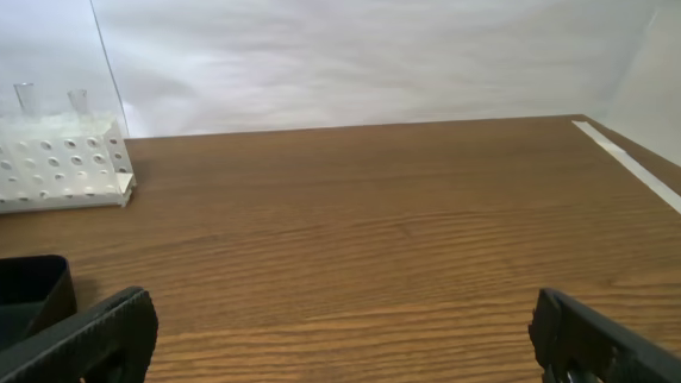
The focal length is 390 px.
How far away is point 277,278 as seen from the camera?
0.347 m

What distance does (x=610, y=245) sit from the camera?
0.392 m

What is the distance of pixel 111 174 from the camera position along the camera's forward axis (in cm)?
41.9

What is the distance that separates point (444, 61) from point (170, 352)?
1.786ft

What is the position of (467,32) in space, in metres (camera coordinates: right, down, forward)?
(0.195, -0.244, 0.593)

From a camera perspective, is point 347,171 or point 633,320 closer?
point 633,320

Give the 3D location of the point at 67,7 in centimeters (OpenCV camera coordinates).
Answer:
(-34.7, -23.4, 49.3)

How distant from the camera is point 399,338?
29.5 cm

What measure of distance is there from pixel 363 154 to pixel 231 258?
0.260 metres

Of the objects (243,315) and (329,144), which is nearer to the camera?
(243,315)

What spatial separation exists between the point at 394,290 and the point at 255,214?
0.180 m

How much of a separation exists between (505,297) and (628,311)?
0.100 meters

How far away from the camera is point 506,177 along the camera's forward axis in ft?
1.661

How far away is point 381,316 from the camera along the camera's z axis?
1.024ft

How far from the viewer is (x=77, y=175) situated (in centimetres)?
41.4

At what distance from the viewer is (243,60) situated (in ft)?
1.844

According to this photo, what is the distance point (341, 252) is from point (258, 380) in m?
0.144

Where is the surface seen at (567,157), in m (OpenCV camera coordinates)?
(0.330, -0.049, 0.559)

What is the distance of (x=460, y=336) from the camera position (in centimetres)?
29.7

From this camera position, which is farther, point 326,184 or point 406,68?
point 406,68

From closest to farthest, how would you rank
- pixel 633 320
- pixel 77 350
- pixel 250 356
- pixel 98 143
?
pixel 77 350 < pixel 250 356 < pixel 633 320 < pixel 98 143

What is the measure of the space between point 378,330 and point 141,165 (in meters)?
0.396

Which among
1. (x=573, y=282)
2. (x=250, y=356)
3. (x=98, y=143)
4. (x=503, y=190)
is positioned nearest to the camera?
(x=250, y=356)
